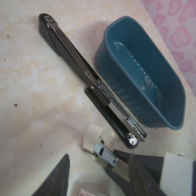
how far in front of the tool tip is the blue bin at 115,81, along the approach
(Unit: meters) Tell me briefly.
To be level with the blue bin at 115,81, the gripper must still advance 0.15 m.
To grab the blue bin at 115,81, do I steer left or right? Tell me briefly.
The lateral correction needed for the blue bin at 115,81 is to the right.
